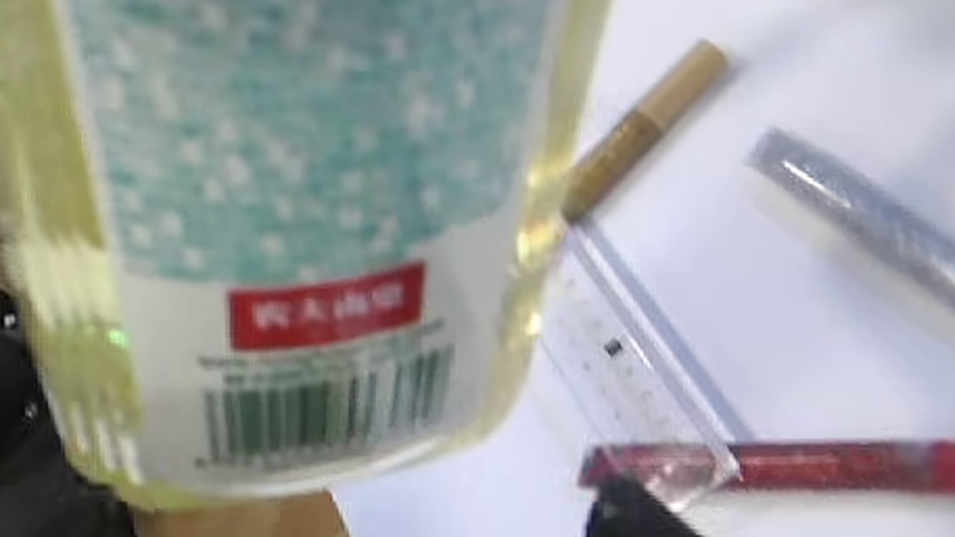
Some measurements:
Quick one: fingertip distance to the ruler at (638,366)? 23.8 centimetres
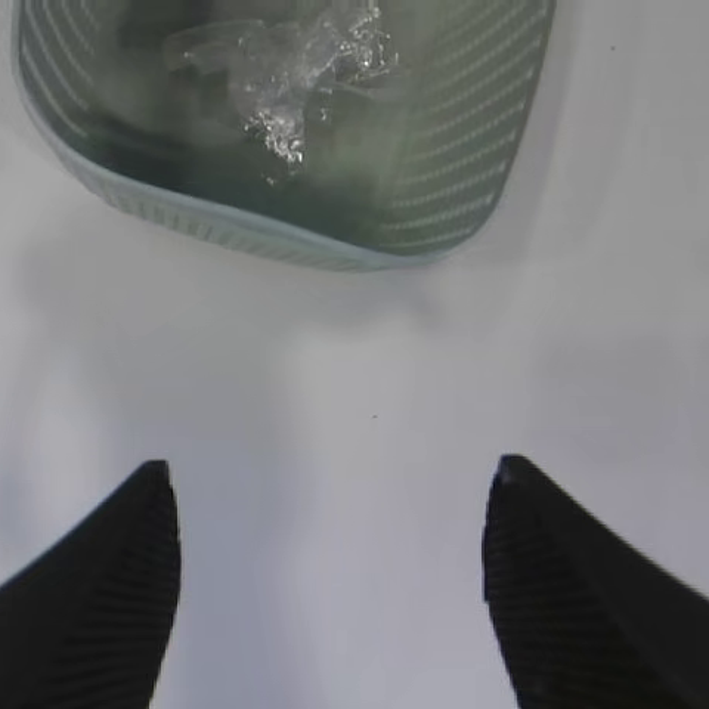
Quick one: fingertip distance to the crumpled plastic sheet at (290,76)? 18.6 centimetres
